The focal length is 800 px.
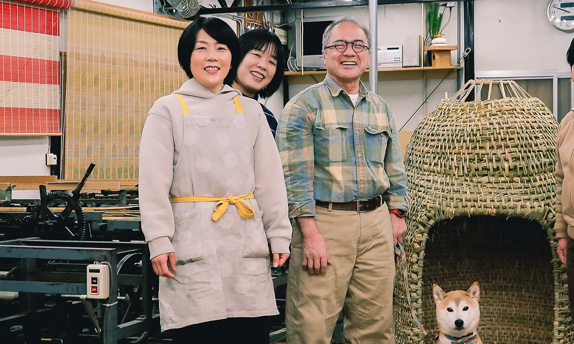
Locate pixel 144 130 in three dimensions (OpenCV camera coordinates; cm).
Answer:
(-52, -15, 301)

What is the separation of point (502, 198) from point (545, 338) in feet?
4.06

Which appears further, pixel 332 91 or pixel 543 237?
pixel 543 237

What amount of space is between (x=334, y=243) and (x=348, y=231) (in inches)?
3.2

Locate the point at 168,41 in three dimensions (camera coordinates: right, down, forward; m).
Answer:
(-1.34, -1.48, 9.25)

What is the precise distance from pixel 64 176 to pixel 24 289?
4946mm

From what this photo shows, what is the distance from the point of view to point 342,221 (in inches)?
133

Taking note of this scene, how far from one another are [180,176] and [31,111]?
5.21m

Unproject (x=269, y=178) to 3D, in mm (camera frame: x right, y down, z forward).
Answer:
(-67, 27, 3175)

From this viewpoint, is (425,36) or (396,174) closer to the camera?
(396,174)

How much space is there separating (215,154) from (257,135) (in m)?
0.24

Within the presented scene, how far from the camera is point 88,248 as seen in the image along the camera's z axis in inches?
128

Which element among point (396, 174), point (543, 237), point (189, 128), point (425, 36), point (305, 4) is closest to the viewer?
point (189, 128)

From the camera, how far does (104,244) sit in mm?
3429

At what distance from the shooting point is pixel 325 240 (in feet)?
11.1

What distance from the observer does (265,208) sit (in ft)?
10.4

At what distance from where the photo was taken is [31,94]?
25.4 ft

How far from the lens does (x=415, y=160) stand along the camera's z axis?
13.5 ft

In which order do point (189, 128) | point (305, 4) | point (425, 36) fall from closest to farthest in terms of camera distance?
point (189, 128), point (305, 4), point (425, 36)

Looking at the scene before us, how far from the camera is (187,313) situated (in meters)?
2.94

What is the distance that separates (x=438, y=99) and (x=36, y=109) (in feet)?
16.9

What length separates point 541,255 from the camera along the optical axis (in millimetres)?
4523

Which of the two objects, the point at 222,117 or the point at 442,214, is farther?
the point at 442,214
